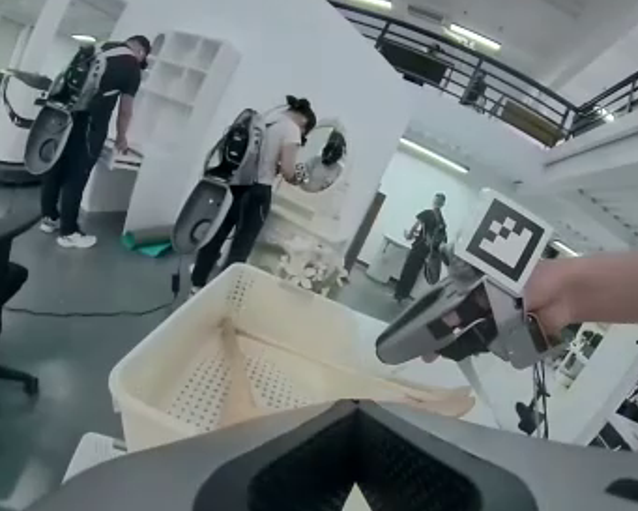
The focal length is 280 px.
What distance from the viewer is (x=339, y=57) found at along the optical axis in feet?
6.94

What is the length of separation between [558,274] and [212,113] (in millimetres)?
2903

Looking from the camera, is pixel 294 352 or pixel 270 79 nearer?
pixel 294 352

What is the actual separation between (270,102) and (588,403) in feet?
10.44

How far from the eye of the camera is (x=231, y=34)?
2289 millimetres

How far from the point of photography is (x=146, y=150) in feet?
7.36

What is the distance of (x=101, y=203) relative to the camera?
7.908 ft

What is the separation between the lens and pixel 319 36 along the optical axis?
2.12 metres

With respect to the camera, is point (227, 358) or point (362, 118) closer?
point (227, 358)

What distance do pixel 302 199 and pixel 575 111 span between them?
402.6cm

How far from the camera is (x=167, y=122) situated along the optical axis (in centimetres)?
243.9

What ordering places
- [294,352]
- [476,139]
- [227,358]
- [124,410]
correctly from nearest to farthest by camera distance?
[124,410], [227,358], [294,352], [476,139]

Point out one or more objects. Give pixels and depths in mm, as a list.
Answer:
- basket (173, 379): 370 mm

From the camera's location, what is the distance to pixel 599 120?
236.4 cm

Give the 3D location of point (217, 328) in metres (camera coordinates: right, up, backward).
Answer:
(-0.194, -0.138, -0.524)

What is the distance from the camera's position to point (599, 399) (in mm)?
1028

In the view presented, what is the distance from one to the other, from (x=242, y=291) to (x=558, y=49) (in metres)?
6.96

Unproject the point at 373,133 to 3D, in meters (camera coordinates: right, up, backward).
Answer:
(0.430, 1.001, -2.187)
